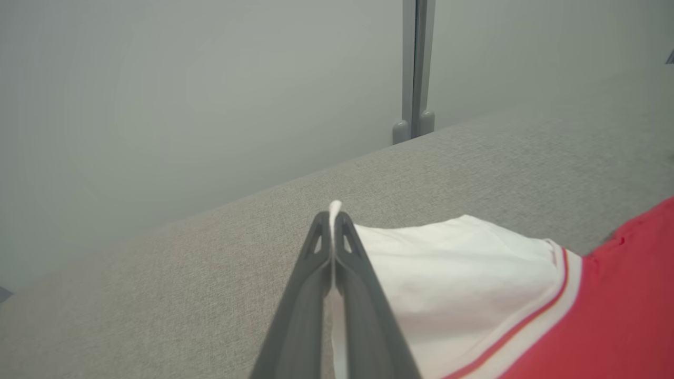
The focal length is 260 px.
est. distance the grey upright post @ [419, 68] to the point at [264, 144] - 37 cm
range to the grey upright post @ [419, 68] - 54 cm
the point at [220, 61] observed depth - 40 cm
